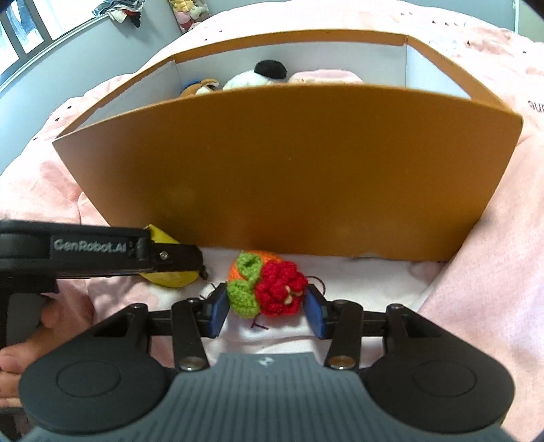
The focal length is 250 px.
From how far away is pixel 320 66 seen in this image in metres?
0.249

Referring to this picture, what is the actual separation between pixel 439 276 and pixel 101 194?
261mm

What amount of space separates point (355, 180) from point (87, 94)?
67.8 centimetres

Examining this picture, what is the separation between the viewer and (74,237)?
0.260ft

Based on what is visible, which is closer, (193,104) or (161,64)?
(193,104)

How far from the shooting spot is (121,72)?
1230 mm

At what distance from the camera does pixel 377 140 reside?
0.317 feet

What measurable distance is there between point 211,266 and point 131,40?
1873 millimetres

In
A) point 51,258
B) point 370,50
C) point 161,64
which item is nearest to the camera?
point 51,258

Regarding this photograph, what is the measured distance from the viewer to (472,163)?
8.9 cm

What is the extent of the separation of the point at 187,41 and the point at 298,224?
0.840m

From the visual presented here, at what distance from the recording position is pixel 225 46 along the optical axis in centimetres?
24.5

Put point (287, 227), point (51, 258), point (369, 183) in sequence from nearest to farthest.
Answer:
point (51, 258), point (369, 183), point (287, 227)

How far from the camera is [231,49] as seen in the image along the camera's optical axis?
9.80 inches

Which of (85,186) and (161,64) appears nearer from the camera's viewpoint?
(85,186)

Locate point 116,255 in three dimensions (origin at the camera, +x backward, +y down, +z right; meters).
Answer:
(-0.096, 0.011, -0.065)

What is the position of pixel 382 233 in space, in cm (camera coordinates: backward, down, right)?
(-14.3, 0.3, 6.9)

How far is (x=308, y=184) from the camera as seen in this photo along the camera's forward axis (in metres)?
0.125

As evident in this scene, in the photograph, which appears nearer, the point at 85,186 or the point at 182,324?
the point at 182,324

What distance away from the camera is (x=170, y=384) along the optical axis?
4.9 centimetres

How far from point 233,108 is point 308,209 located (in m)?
0.068

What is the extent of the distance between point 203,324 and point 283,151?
8.1 centimetres

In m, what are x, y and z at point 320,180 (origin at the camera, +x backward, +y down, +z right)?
(-0.121, -0.024, 0.026)
